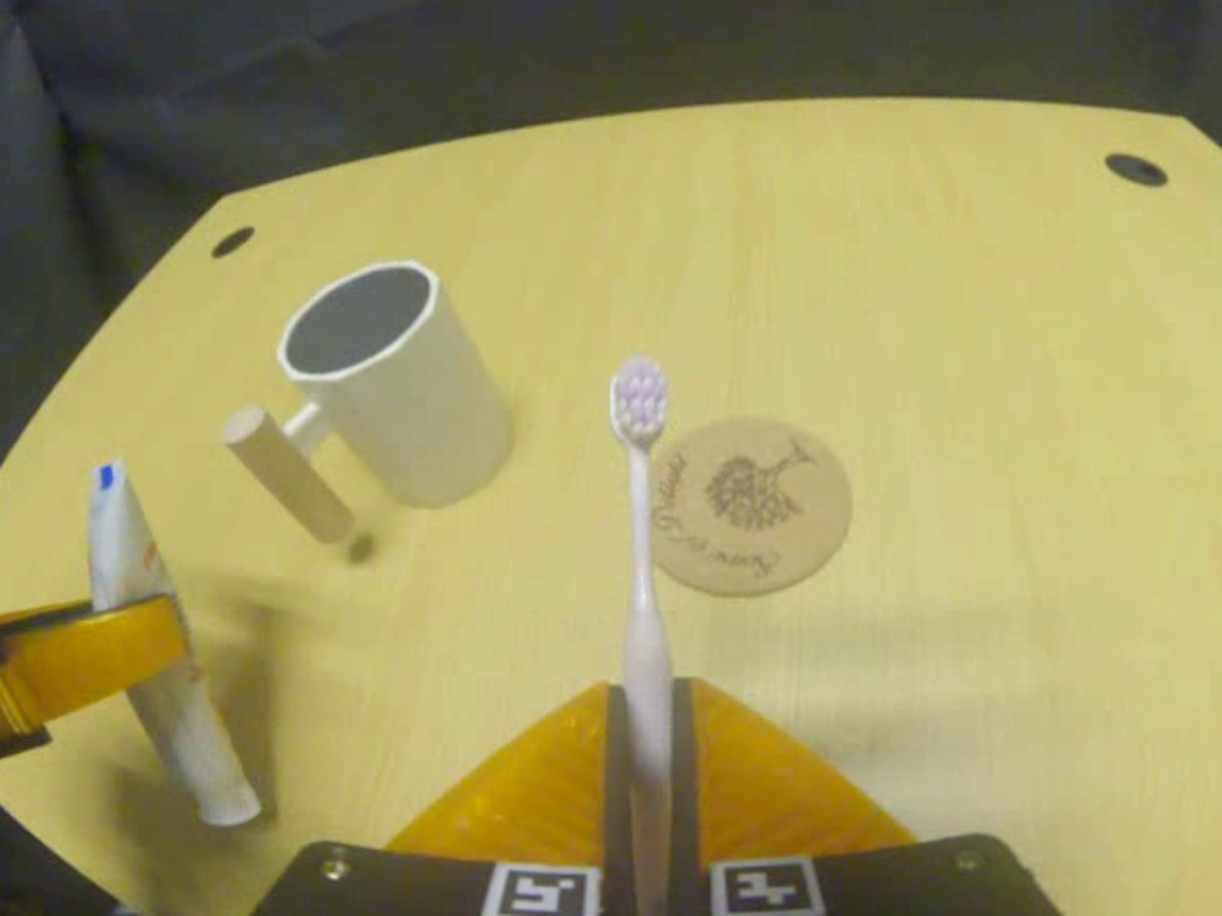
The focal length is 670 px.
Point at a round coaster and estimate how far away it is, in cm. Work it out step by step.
Location: (750, 479)
Edge pixels: (652, 506), (852, 506)
Apparent size = 852 - 652 = 200 px
True size ≈ 9.0 cm
Depth = focal length × true size / apparent size = 670 × 9.0 / 200 = 30.1 cm
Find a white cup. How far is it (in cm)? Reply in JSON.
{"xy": [379, 359], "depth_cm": 23.9}
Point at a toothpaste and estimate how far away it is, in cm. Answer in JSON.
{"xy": [130, 577], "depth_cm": 17.9}
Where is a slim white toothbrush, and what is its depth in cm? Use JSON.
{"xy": [638, 396], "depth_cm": 16.7}
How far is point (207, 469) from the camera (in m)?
0.38
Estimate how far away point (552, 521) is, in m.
0.30
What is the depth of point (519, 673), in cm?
25.2
